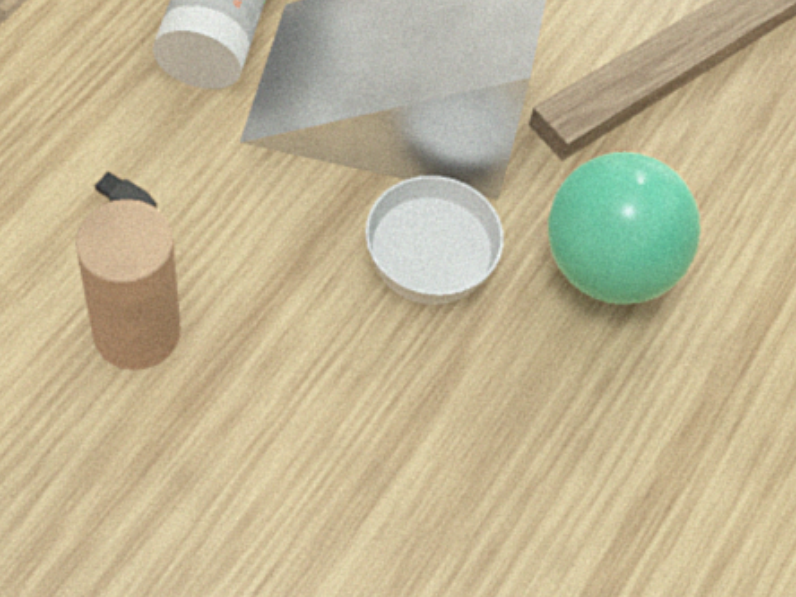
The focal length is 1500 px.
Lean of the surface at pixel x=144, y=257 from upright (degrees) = 90
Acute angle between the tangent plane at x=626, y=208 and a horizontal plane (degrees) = 20
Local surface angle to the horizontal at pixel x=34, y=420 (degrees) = 0
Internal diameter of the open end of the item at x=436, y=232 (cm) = 5.9
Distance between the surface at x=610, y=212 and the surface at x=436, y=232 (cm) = 9.1
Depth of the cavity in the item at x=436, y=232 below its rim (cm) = 1.3
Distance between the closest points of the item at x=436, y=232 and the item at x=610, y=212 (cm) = 2.0
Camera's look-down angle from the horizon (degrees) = 61
